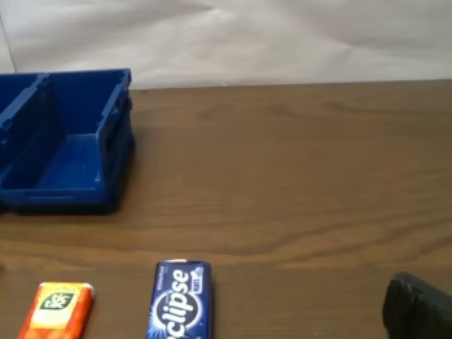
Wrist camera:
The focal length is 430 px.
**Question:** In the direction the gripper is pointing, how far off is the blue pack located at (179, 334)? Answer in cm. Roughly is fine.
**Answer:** 9 centimetres

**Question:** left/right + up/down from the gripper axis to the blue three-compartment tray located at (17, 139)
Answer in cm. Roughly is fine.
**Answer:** left 16 centimetres and down 11 centimetres

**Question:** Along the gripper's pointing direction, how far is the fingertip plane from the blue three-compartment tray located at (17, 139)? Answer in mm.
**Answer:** 271 millimetres

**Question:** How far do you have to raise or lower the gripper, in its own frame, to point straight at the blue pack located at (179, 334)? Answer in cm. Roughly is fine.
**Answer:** down 14 centimetres

